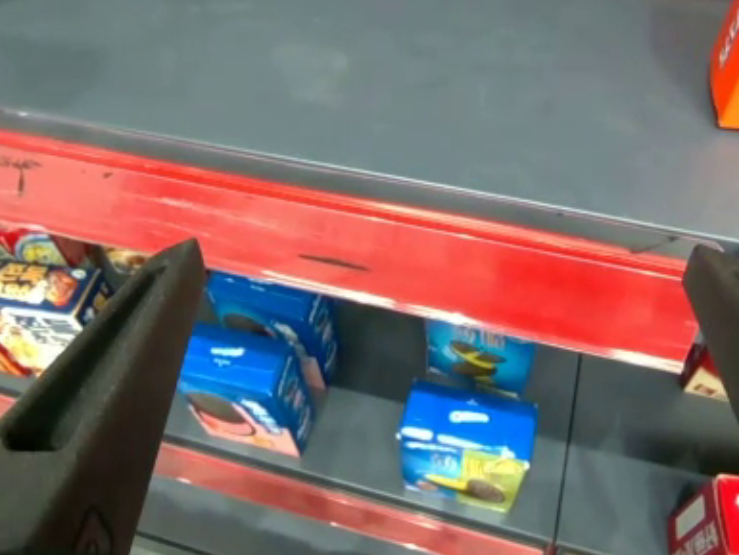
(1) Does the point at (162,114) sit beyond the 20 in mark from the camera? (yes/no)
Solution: no
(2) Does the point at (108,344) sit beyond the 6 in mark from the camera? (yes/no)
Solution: no
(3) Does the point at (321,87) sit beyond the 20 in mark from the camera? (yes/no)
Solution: no
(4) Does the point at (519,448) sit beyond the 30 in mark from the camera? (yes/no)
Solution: no
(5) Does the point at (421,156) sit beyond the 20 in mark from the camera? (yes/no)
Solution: no
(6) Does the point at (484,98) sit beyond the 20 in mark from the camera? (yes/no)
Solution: no
